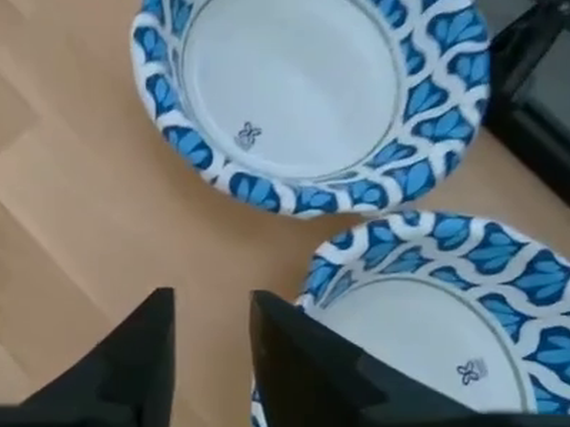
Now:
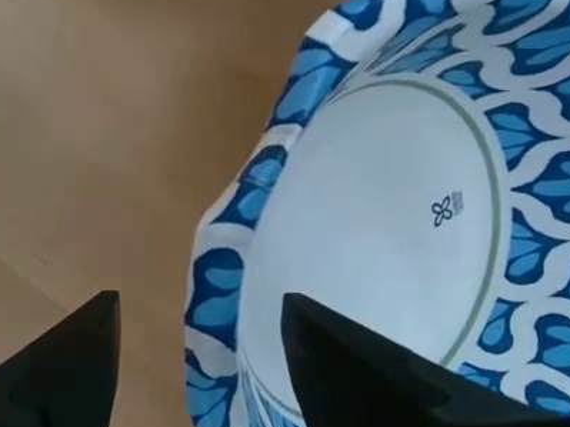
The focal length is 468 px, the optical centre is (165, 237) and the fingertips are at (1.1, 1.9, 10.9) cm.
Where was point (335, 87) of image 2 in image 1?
[332, 278]
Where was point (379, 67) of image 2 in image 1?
[376, 269]
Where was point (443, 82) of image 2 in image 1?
[435, 278]
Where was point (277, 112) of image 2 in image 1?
[301, 288]
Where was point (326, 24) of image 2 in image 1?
[324, 248]
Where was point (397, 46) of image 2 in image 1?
[377, 257]
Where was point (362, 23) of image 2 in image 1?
[342, 246]
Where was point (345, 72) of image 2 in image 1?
[336, 270]
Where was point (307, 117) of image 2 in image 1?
[317, 291]
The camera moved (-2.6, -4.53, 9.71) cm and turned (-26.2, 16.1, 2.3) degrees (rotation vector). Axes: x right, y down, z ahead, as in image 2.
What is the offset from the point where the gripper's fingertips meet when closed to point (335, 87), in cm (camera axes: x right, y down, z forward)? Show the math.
Same point in image 1: (332, 278)
Lens distortion: small
Without the rotation = (332, 278) rotated by (26.2, -16.1, -2.3) degrees = (195, 54)
Disparity in x = 195 - 335 = -140 px
Pixels from centre = 195 - 165 = 30 px
Depth = (focal length * move right - pixels from centre * move ahead) / disparity = (468 * (-2.6) - 30 * 9.71) / (-140) = (-1216.8 - 291.3) / (-140) = -1508.1 / (-140) = 10.8 cm
Right of the camera = (x - centre x) * depth / focal length = (335 - 165) * 10.8 / 468 = 3.9 cm
Down from the camera = (y - centre y) * depth / focal length = (87 - 237) * 10.8 / 468 = -3.5 cm
Offset = (right, down, depth) - fingertips = (3.9, -3.5, 10.8) - (1.1, 1.9, 10.9) = (2.8, -5.4, -0.1) cm
Would the fingertips close on that exact spot? no
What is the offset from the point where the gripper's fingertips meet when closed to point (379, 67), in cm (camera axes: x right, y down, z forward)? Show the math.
Same point in image 1: (376, 269)
Lens distortion: small
Without the rotation = (376, 269) rotated by (26.2, -16.1, -2.3) degrees = (237, 44)
Disparity in x = 237 - 379 = -142 px
Pixels from centre = 237 - 165 = 72 px
Depth = (focal length * move right - pixels from centre * move ahead) / disparity = (468 * (-2.6) - 72 * 9.71) / (-142) = (-1216.8 - 699.12) / (-142) = -1915.92 / (-142) = 13.5 cm
Right of the camera = (x - centre x) * depth / focal length = (379 - 165) * 13.5 / 468 = 6.2 cm
Down from the camera = (y - centre y) * depth / focal length = (67 - 237) * 13.5 / 468 = -4.9 cm
Offset = (right, down, depth) - fingertips = (6.2, -4.9, 13.5) - (1.1, 1.9, 10.9) = (5.1, -6.8, 2.6) cm
Would the fingertips close on that exact spot? no
